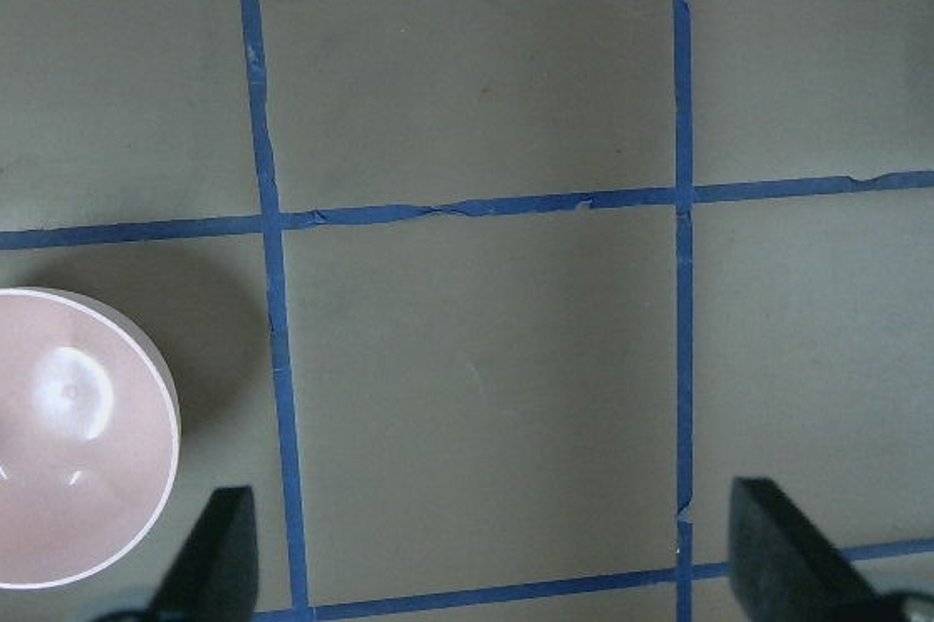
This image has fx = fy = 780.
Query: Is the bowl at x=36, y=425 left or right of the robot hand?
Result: left
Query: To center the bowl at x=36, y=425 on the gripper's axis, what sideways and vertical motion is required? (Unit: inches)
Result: 9 left, 3 down
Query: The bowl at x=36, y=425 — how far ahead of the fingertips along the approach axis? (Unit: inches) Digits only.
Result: 10
